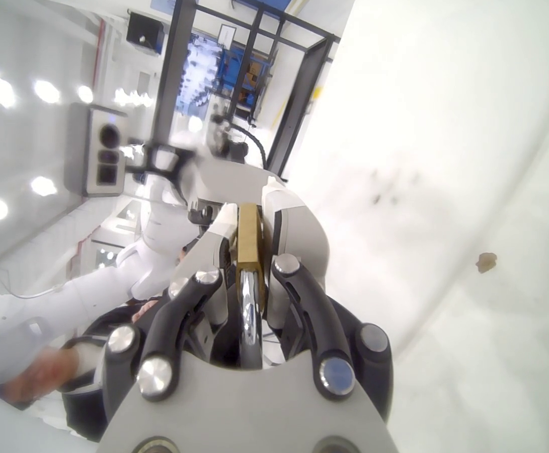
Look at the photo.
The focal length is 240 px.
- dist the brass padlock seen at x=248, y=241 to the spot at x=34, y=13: 19.1 ft
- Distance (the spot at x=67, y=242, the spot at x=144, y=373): 19.7 ft
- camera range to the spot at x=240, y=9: 12.2 ft
